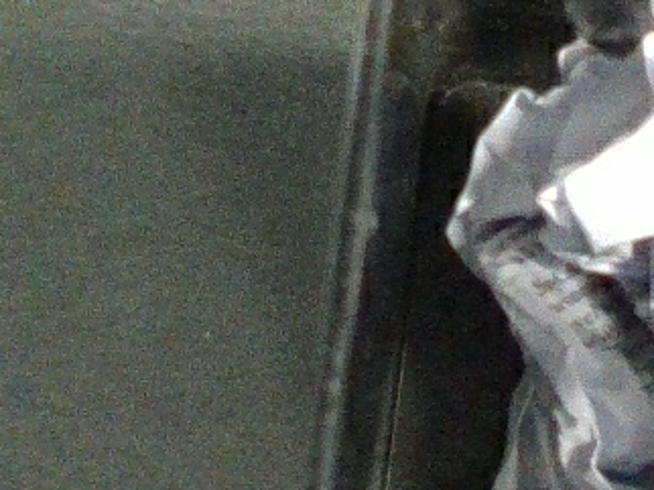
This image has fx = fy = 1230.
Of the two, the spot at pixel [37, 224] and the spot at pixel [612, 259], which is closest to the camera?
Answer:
the spot at pixel [612, 259]
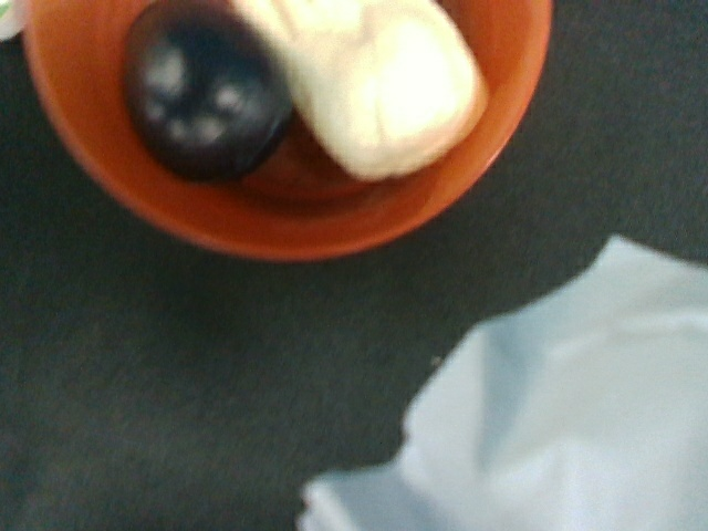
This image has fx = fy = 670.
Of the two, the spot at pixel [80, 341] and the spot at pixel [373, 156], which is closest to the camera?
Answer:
the spot at pixel [373, 156]
